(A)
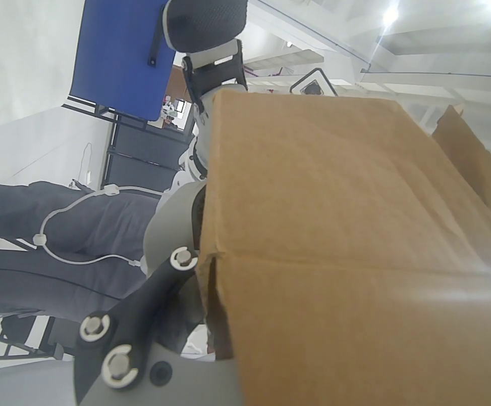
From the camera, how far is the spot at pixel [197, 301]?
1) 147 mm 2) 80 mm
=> 2
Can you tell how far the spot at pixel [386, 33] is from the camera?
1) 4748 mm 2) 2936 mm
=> 1
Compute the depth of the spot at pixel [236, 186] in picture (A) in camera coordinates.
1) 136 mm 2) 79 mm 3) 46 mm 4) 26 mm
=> 2
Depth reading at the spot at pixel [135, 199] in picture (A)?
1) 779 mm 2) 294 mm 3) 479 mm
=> 1
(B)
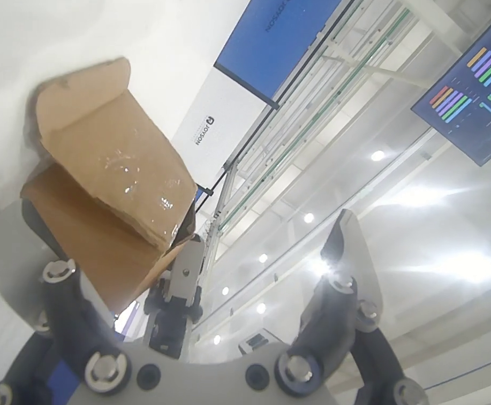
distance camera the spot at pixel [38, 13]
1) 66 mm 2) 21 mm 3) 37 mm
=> 1
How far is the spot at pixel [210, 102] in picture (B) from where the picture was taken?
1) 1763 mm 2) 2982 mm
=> 2
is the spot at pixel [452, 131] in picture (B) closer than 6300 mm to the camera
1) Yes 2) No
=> 1
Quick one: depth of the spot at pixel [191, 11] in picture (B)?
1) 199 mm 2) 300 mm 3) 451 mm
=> 1
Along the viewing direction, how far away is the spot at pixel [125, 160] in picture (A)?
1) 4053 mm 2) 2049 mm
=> 1
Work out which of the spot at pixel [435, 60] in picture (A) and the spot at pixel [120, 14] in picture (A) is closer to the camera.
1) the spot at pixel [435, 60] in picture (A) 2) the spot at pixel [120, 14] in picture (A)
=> 2
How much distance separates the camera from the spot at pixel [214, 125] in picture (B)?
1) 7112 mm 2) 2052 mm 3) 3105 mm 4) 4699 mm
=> 3
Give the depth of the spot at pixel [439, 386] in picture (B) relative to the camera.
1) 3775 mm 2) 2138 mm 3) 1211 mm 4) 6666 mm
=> 1
